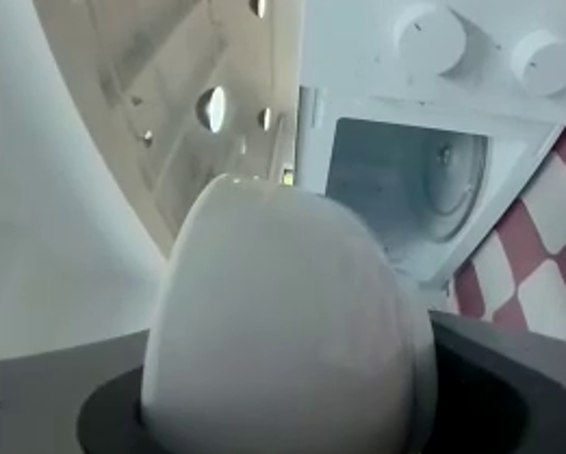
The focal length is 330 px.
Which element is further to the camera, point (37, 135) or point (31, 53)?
point (37, 135)

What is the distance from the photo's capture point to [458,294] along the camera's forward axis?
1.549 ft

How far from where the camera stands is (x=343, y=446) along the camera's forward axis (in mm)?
75

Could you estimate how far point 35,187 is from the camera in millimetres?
2090

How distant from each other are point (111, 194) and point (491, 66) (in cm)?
222.7

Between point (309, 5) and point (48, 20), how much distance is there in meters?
1.49

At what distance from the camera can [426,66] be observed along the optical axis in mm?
157

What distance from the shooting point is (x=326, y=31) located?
15.8 centimetres

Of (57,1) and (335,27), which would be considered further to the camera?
(57,1)

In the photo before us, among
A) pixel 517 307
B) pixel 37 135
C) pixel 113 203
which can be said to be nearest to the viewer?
pixel 517 307

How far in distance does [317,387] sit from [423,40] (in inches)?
6.59

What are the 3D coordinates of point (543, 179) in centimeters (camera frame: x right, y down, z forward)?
(27.3, -3.8, 28.1)

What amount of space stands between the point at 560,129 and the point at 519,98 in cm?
10.8

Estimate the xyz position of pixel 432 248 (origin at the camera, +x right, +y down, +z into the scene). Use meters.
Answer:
(0.214, 0.038, 0.451)

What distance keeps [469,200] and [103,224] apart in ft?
8.52

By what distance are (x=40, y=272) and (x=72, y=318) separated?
63.0 cm

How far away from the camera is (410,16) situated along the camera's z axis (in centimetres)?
13.8

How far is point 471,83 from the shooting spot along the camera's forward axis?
0.17 meters

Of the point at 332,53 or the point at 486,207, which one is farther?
the point at 486,207

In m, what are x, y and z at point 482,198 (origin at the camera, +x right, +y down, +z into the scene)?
(0.227, -0.024, 0.333)

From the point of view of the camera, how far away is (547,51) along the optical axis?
13.3 cm

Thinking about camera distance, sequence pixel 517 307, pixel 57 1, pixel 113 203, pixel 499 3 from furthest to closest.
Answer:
pixel 113 203 > pixel 57 1 > pixel 517 307 > pixel 499 3

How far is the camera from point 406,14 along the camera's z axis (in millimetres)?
140
